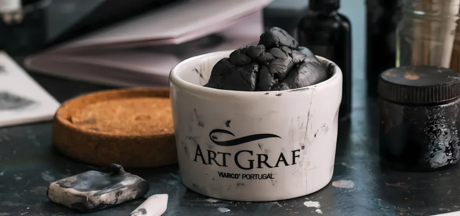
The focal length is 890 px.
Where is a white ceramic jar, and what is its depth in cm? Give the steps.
Location: (253, 135)
Edges: (174, 122), (334, 147)
Apparent span = √((334 − 174)² + (147 − 122)²) = 162 px
Real span ≈ 8.2 cm
Distance from the camera = focal length × real span / apparent span = 890 × 8.2 / 162 = 45.0 cm
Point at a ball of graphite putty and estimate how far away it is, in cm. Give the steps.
Location: (268, 65)
Edges: (211, 72), (317, 60)
Apparent span = √((317 − 211)² + (72 − 60)²) = 107 px
Real span ≈ 5.4 cm
Distance from the camera = focal length × real span / apparent span = 890 × 5.4 / 107 = 44.9 cm
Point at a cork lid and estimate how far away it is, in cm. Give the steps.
Location: (117, 128)
Edges: (54, 128), (173, 129)
Apparent span = √((173 − 54)² + (129 − 128)²) = 119 px
Real span ≈ 7.1 cm
Distance from the camera = focal length × real span / apparent span = 890 × 7.1 / 119 = 53.1 cm
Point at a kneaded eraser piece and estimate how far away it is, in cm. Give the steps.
Location: (97, 190)
Edges: (47, 195), (148, 184)
Apparent span = √((148 − 47)² + (195 − 184)²) = 102 px
Real span ≈ 5.2 cm
Distance from the camera = focal length × real span / apparent span = 890 × 5.2 / 102 = 45.4 cm
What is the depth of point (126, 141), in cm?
50.1
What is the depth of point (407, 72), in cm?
50.3
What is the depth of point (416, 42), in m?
0.544
